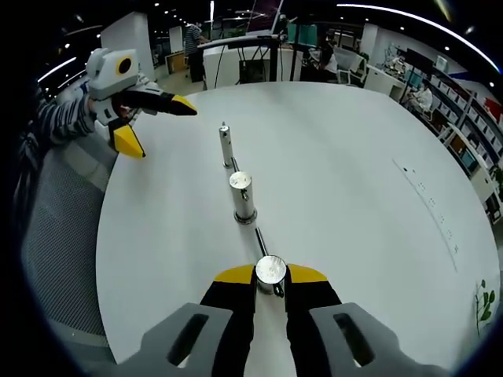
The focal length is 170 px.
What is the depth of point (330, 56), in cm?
153.0
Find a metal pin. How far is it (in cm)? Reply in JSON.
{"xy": [240, 181], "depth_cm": 14.0}
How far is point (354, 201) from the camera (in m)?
0.208
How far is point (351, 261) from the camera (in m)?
0.159
